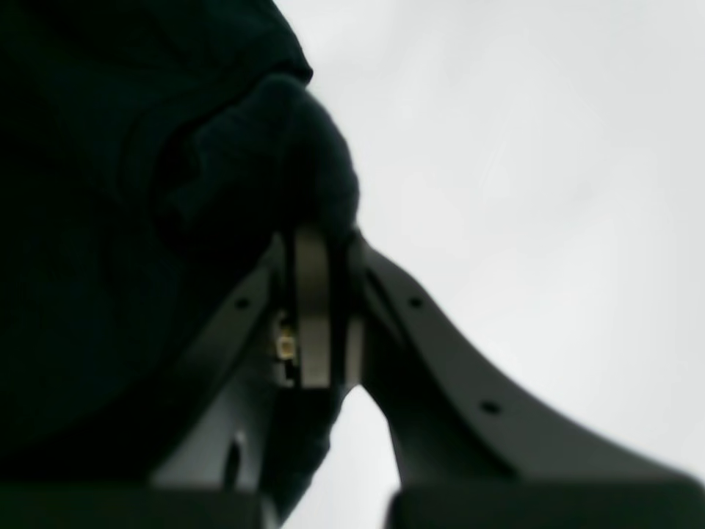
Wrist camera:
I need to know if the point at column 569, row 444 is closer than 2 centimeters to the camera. No
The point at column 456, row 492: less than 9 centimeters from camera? Yes
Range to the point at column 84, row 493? 3.6 centimeters
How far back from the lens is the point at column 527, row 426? 5.4 centimeters
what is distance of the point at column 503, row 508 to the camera 3.8 centimeters
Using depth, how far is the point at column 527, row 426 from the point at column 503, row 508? 1.9 centimeters
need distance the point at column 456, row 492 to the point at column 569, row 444 2.2 centimeters
